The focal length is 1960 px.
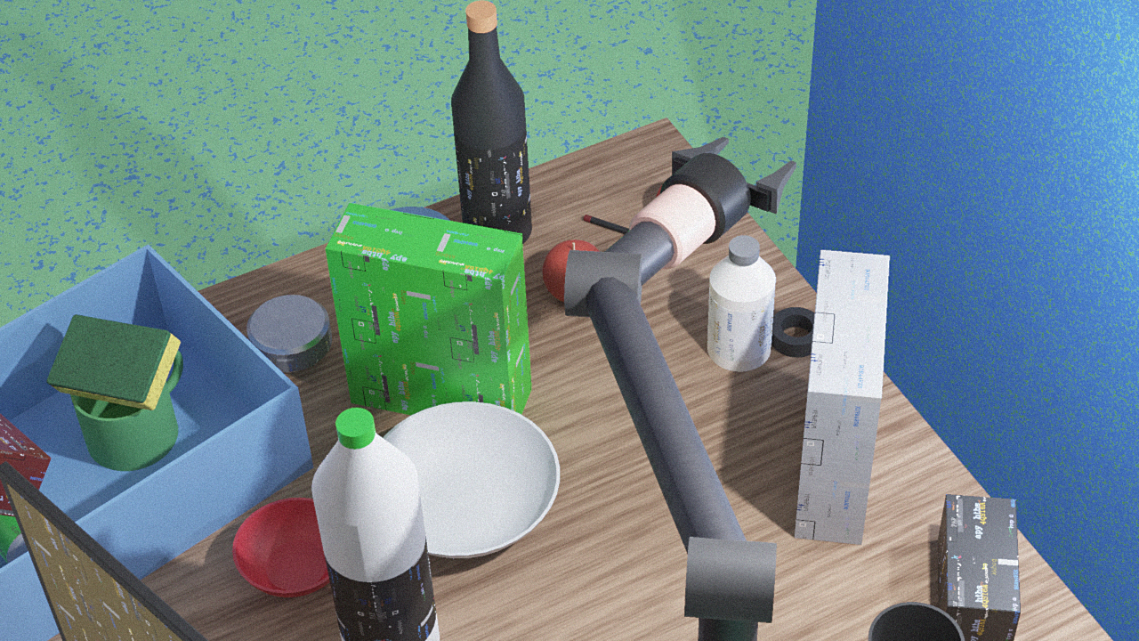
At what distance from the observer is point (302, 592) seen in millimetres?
1794

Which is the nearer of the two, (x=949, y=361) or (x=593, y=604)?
(x=593, y=604)

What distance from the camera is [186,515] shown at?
1.841 meters

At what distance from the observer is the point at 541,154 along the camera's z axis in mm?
3230

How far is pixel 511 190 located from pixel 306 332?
0.263m

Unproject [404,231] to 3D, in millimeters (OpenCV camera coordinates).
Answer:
(-155, -84, 1843)

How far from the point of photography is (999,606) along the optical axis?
171.6 centimetres

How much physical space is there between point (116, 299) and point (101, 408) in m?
0.111

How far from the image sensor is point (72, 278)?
10.053ft

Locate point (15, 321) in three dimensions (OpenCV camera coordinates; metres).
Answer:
(-0.541, 0.001, 1.917)

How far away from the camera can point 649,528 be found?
6.146 feet

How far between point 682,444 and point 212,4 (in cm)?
235.9

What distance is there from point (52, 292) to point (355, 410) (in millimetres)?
1603

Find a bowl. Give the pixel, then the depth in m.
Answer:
(478,475), 1.918 m

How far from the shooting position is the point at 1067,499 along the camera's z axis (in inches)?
85.69

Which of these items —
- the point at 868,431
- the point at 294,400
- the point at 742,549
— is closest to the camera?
the point at 742,549

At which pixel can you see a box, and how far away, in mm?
(980, 566), 1746 mm

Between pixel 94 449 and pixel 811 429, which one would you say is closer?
pixel 811 429

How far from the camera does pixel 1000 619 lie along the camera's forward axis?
5.653 ft
